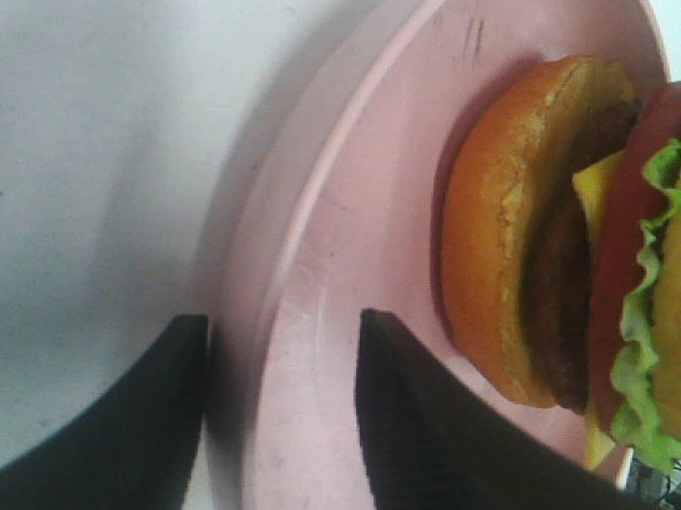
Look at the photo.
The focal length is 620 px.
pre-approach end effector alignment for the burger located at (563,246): Right 6.8 cm / up 0.8 cm
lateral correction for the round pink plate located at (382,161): Right
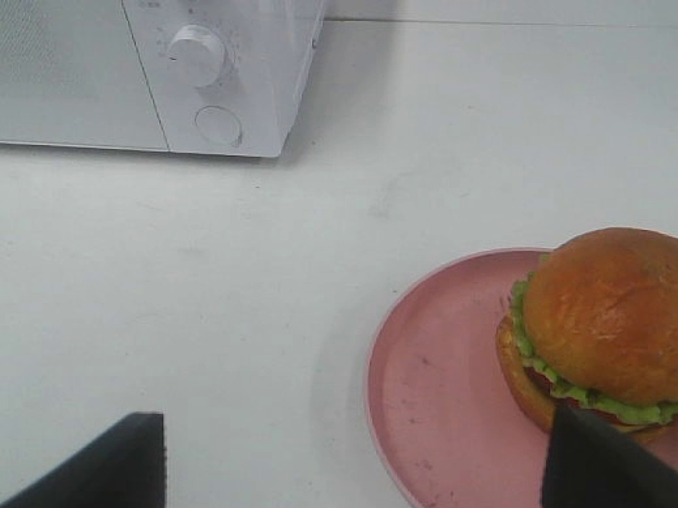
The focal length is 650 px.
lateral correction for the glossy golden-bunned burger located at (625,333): Right
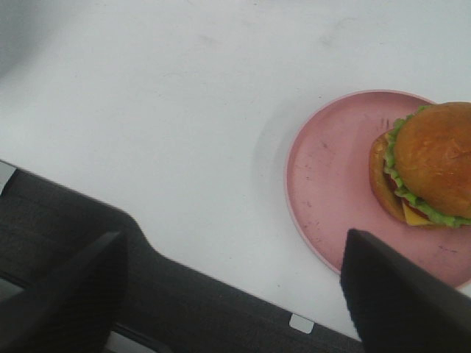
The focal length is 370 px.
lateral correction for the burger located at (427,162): Right
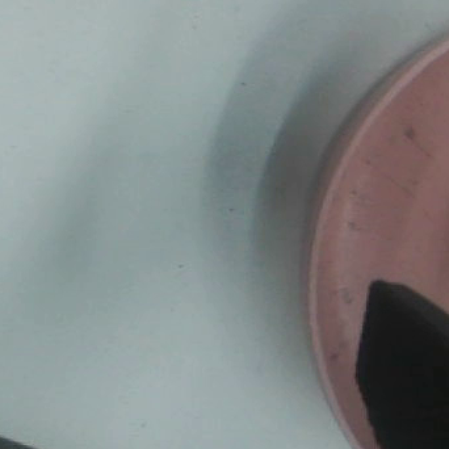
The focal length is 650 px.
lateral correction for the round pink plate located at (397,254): Right
